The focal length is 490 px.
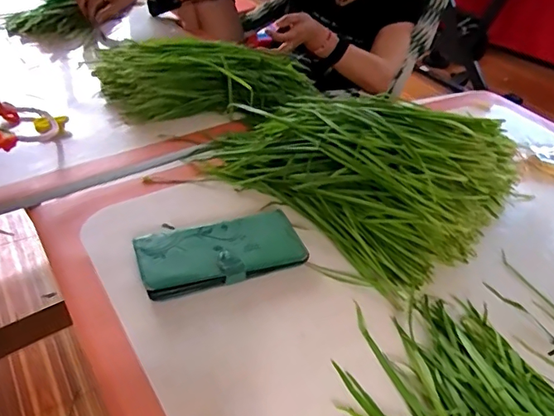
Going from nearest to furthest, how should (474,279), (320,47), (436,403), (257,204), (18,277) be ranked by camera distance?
(436,403) → (474,279) → (257,204) → (320,47) → (18,277)

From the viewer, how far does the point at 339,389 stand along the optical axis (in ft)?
1.288

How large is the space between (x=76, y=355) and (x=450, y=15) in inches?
86.92

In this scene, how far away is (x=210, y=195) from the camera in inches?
22.43

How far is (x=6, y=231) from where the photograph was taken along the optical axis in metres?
1.432

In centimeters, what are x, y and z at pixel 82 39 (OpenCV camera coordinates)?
(-36.7, -31.8, 92.2)

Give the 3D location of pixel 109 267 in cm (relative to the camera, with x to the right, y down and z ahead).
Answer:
(-15.9, 5.6, 46.3)

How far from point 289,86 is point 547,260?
0.454 metres

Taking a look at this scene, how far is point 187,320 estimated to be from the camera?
17.24 inches

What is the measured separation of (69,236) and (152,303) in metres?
0.126

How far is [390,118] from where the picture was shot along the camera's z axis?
0.549 meters

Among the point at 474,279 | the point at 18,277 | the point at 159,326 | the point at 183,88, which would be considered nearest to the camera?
the point at 159,326

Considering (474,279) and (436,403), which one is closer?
(436,403)

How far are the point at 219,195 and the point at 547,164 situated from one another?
1.507 feet

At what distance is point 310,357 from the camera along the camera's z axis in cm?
41.6

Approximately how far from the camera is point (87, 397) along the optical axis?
1100 millimetres

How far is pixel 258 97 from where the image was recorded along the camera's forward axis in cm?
74.5

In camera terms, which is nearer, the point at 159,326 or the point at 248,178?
the point at 159,326

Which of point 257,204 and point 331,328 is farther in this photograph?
point 257,204

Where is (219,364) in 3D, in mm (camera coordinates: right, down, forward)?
(-48, 130, 408)

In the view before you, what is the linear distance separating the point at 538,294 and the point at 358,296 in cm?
19.0

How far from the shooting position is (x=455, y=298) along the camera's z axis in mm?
477

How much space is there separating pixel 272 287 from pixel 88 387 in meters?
0.822
